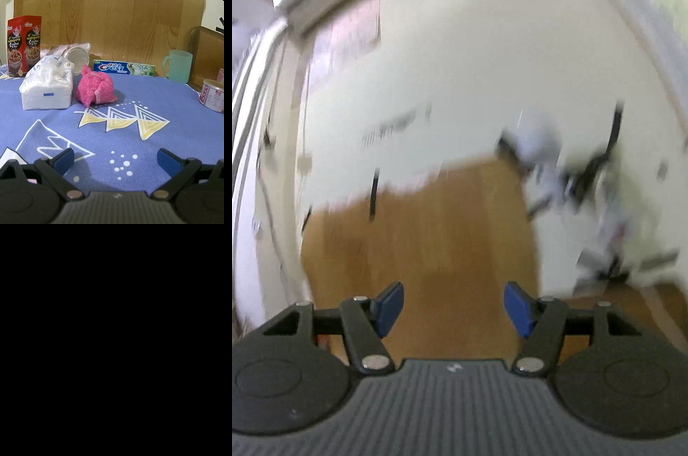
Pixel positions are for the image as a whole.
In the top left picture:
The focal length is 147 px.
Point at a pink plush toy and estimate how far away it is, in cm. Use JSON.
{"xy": [95, 89], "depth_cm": 22.0}
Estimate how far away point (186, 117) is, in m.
0.239
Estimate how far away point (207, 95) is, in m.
0.281
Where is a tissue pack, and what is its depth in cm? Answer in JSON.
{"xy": [47, 88], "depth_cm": 19.7}
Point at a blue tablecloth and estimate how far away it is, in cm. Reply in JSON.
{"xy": [183, 144], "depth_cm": 17.9}
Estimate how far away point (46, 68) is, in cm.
20.1
